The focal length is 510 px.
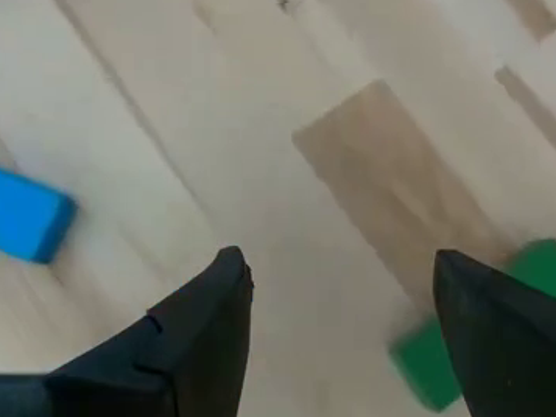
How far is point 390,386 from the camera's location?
0.179 meters

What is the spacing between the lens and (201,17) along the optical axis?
202mm

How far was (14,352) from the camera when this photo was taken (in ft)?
0.562

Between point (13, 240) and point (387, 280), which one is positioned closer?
point (13, 240)

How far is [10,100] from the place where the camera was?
7.43 inches

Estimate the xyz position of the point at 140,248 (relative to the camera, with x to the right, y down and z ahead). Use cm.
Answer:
(-4.8, 1.4, 18.2)

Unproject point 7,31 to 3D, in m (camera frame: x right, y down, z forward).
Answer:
(-0.104, -0.068, 0.194)

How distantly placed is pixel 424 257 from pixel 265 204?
0.063 meters

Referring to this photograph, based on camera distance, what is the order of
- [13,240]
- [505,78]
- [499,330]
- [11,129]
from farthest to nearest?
1. [505,78]
2. [11,129]
3. [13,240]
4. [499,330]

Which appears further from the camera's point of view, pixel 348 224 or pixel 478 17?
pixel 478 17

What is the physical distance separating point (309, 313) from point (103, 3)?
0.145m

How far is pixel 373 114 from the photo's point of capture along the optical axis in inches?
7.88

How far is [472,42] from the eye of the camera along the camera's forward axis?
211 mm

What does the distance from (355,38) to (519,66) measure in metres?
0.073

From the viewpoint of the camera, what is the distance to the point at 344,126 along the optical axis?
0.198 metres

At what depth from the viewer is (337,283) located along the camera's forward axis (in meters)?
0.185

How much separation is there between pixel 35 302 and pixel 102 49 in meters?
0.097
